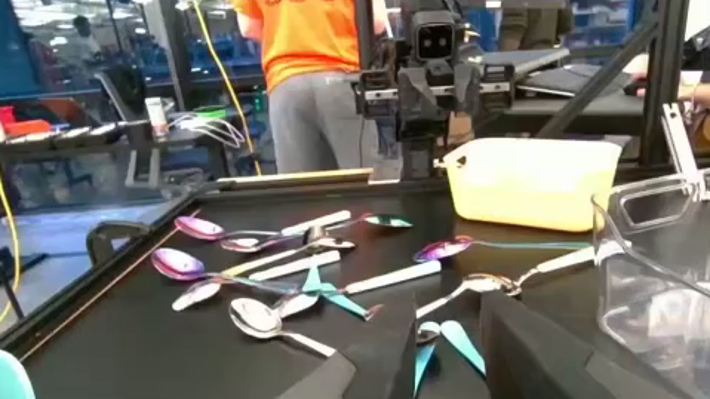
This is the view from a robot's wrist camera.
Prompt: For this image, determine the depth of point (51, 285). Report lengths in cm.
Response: about 270.3 cm

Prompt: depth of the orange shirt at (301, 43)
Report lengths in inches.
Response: about 61.6 in

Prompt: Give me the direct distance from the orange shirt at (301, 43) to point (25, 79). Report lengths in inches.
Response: about 123.0 in

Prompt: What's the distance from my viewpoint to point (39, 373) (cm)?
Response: about 41.0 cm

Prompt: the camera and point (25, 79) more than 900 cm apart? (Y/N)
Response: N

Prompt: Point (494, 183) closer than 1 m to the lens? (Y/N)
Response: Y

